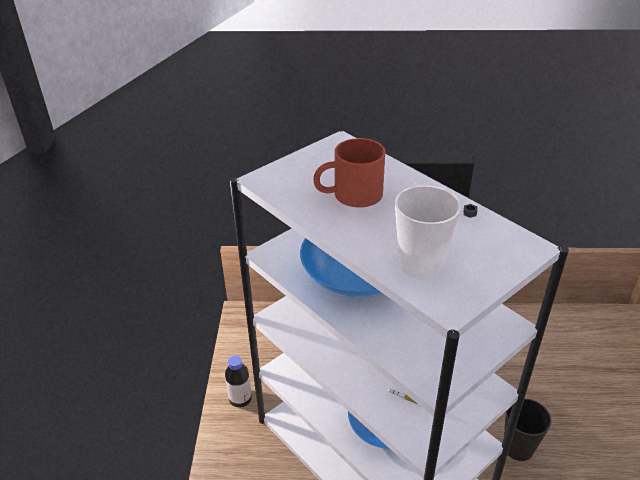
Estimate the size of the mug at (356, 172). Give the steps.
True span ≈ 9.9 cm
Edges: (316, 170), (383, 174)
Span in pixels = sqrt((383 - 316)^2 + (174 - 170)^2) = 67 px
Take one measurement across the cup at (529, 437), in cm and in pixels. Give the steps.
True span ≈ 12.1 cm
Edges: (523, 460), (539, 404)
Span in pixels = sqrt((539 - 523)^2 + (460 - 404)^2) = 58 px
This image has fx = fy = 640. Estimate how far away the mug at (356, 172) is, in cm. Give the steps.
Depth = focal length * true span / span in pixels = 640 * 9.9 / 67 = 94.6 cm
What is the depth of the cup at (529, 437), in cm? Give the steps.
Depth = focal length * true span / span in pixels = 640 * 12.1 / 58 = 133.5 cm
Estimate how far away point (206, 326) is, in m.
2.798
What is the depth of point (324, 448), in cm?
137.1
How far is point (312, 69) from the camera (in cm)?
482.6
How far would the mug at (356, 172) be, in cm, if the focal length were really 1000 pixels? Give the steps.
Depth = focal length * true span / span in pixels = 1000 * 9.9 / 67 = 147.8 cm
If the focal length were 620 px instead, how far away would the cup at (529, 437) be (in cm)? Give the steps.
Depth = focal length * true span / span in pixels = 620 * 12.1 / 58 = 129.3 cm
